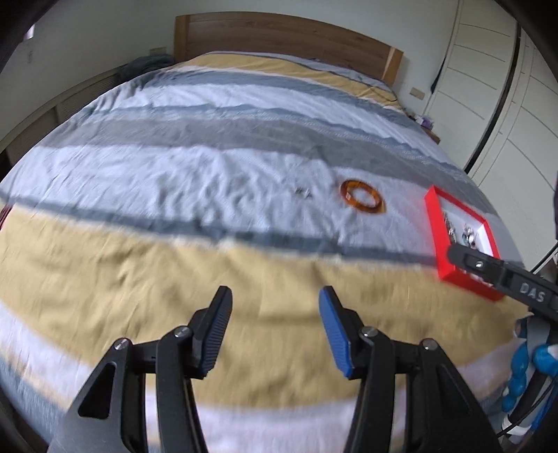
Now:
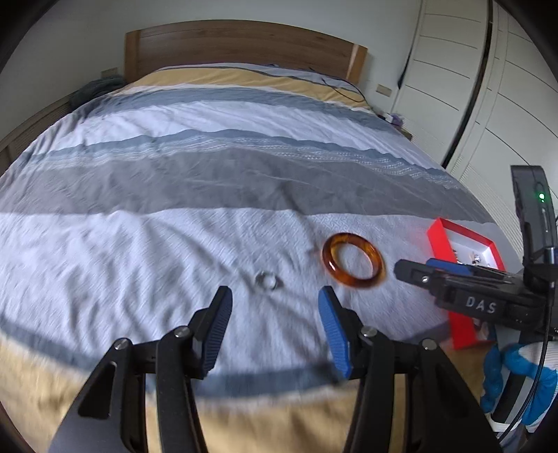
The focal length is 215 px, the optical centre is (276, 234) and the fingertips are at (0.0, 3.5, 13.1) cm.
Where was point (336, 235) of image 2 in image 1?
[351, 180]
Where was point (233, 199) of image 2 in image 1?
[284, 148]
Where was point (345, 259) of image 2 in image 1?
[356, 194]
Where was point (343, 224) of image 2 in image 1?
[357, 175]
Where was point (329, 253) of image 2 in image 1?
[345, 189]
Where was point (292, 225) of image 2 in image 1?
[322, 169]
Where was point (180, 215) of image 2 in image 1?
[247, 152]
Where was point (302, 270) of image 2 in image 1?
[326, 192]
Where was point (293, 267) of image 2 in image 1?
[320, 189]
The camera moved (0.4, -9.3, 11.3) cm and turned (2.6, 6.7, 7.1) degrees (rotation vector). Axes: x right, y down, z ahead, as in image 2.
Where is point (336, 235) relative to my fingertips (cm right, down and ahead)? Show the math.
Match in image 1: (351, 180)
Lens distortion: too large to triangulate
Depth ~ 25.2 cm
Right of the camera ~ 7.3 cm
Down from the camera ~ 0.0 cm
Offset = (right, down, depth) - fingertips = (7.3, 0.0, 25.2) - (0.0, 3.5, 13.1) = (7.3, -3.5, 12.1) cm
Between the fingers? no
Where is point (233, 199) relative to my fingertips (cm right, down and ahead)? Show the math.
Match in image 1: (284, 148)
Lens distortion: too large to triangulate
Depth ~ 26.5 cm
Right of the camera ~ -5.4 cm
Down from the camera ~ -4.5 cm
Offset = (right, down, depth) - fingertips = (-5.4, -4.5, 26.5) - (0.0, 3.5, 13.1) = (-5.4, -8.0, 13.4) cm
Between the fingers? no
